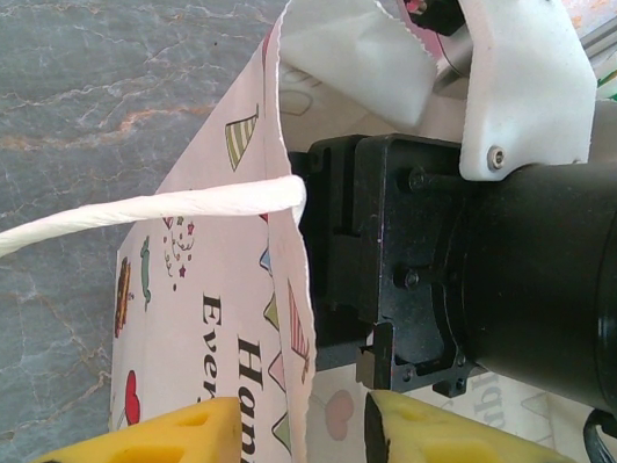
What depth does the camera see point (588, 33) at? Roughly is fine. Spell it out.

Seventy-five centimetres

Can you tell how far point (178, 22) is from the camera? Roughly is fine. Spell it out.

Thirty-nine centimetres

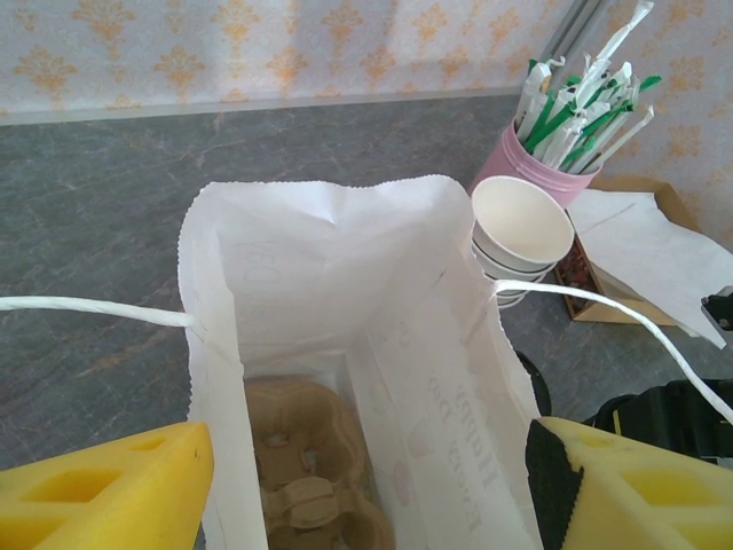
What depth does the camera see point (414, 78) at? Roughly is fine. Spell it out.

Seventy-three centimetres

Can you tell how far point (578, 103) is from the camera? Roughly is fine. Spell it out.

Forty-four centimetres

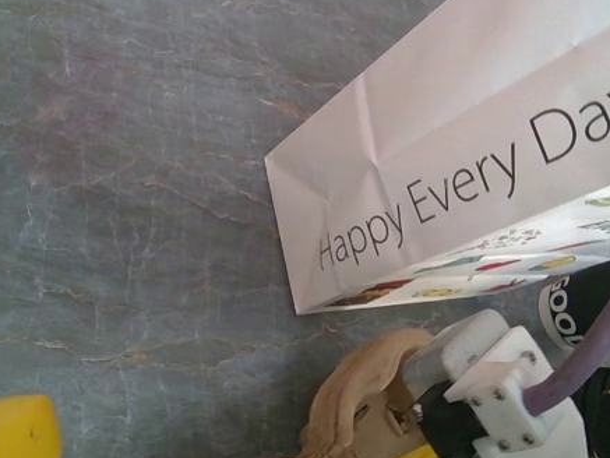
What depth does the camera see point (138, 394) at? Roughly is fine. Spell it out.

Twenty-eight centimetres

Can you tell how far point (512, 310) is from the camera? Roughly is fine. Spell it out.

Forty-eight centimetres

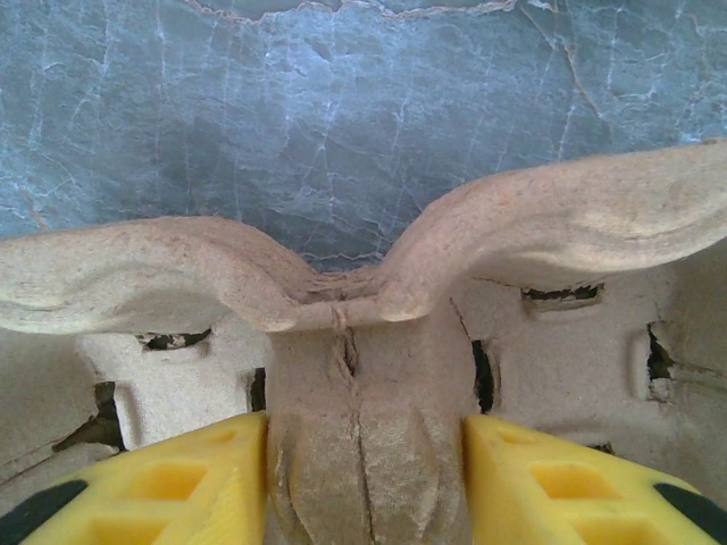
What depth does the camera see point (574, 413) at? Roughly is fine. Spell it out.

Twelve centimetres

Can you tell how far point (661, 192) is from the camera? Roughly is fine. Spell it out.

Seven centimetres

